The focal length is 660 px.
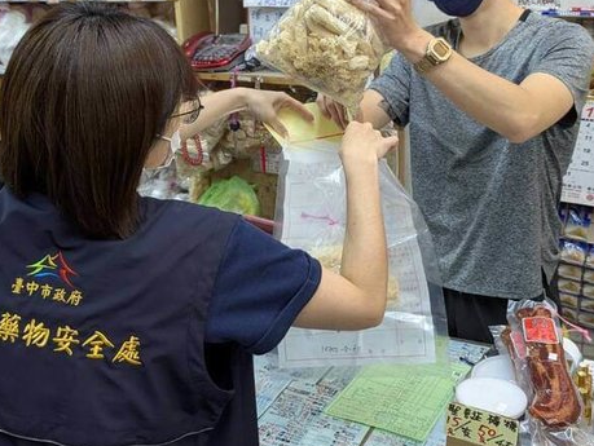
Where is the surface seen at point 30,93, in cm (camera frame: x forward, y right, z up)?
(84, -34, 17)

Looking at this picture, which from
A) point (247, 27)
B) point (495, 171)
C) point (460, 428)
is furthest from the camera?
point (247, 27)

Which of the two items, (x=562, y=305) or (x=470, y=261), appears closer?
(x=470, y=261)

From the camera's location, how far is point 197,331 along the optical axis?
0.85 meters

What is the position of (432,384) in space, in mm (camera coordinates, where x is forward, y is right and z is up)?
(1390, 284, -334)

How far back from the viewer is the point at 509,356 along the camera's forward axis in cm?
125

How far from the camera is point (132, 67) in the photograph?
0.82 m

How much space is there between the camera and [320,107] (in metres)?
1.40

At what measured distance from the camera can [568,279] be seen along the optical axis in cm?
277

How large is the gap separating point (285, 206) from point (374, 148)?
0.91 ft

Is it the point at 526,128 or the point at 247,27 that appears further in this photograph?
the point at 247,27

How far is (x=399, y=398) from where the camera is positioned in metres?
1.35

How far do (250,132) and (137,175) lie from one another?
61.1 inches

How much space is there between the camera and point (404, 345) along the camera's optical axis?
4.12ft

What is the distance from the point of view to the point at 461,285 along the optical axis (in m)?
1.77

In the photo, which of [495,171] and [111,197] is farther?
[495,171]

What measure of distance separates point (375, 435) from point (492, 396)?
0.26 meters

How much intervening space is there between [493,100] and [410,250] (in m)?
0.34

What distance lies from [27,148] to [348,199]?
18.3 inches

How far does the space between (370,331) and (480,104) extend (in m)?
0.49

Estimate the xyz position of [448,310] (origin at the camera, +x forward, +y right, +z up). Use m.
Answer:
(1.83, 0.42, -0.24)

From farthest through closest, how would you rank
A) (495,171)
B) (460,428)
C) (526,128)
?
(495,171) > (526,128) > (460,428)

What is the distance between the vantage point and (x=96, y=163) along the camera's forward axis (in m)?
0.83
